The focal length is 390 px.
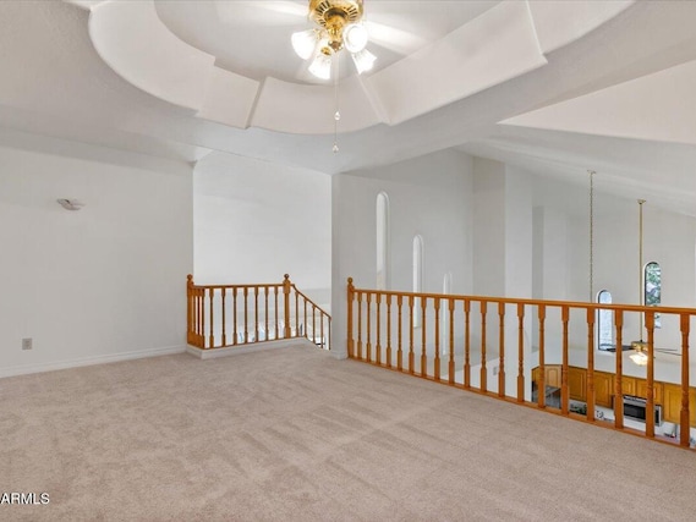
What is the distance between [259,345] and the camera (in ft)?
18.5

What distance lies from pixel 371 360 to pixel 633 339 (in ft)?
27.1

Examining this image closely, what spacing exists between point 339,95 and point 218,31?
4.14ft

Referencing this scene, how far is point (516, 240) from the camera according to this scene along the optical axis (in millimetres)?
7769

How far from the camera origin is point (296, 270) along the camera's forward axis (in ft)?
30.0

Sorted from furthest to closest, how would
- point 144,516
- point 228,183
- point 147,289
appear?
point 228,183 → point 147,289 → point 144,516

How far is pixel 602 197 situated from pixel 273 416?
9.34 meters

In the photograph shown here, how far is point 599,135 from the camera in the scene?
2.91m

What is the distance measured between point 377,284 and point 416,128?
3.02 metres

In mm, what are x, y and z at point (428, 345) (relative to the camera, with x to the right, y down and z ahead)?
(1478, 1539, 7030)

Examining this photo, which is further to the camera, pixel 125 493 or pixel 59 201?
pixel 59 201

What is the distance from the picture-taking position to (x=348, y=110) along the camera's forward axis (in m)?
3.73

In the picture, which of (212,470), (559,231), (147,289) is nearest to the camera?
(212,470)

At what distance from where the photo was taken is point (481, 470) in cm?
226

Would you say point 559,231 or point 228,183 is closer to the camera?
point 228,183

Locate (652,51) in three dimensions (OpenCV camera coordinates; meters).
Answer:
(1.77, -1.22, 2.22)

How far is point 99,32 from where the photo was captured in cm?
239

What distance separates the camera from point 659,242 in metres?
8.92

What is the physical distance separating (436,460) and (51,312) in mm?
4616

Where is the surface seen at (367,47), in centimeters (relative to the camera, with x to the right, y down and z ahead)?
(16, -169, 304)

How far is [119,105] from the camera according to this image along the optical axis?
10.4ft

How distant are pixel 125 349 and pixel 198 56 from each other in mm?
3854

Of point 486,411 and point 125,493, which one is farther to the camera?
point 486,411
